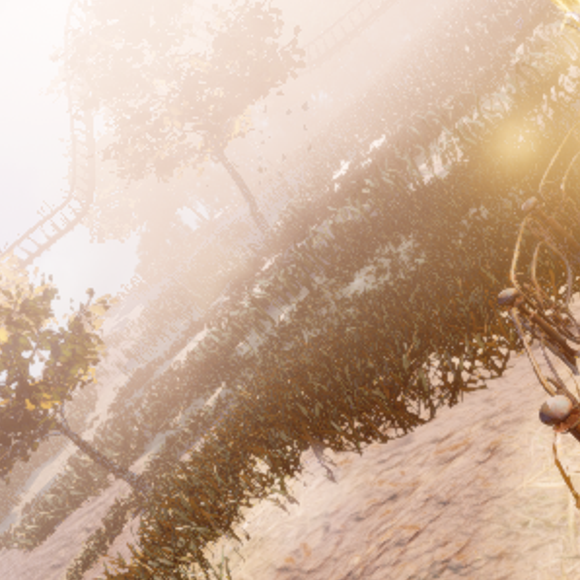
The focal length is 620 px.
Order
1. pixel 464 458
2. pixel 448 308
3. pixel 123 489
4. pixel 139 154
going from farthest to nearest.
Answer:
pixel 139 154, pixel 123 489, pixel 448 308, pixel 464 458

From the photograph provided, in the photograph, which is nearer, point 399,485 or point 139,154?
point 399,485

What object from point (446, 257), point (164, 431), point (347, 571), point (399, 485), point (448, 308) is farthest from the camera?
point (164, 431)

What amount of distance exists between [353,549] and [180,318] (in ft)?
113

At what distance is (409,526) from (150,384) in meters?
26.1

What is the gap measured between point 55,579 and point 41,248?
104ft

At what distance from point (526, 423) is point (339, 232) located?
49.3ft

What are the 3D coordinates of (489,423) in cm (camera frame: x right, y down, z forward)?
(145, 99, 455)

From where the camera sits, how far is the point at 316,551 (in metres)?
4.37

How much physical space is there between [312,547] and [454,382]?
2.22 m

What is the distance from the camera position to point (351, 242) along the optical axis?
16886 millimetres

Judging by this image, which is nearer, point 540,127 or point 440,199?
point 540,127

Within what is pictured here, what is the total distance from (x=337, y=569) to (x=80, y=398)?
129 ft

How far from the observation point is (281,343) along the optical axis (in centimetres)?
1468

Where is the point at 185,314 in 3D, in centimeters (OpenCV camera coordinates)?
(-639, 162, 3760)

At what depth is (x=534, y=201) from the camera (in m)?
6.43

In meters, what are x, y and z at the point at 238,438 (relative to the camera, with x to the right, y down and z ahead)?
(-0.67, 1.93, 7.76)

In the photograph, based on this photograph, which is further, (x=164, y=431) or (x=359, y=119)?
(x=359, y=119)

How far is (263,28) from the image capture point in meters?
32.3

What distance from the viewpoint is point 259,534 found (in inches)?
207

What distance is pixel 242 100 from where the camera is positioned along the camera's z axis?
3197cm

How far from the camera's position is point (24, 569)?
17304 millimetres

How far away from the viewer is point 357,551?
3.88 meters
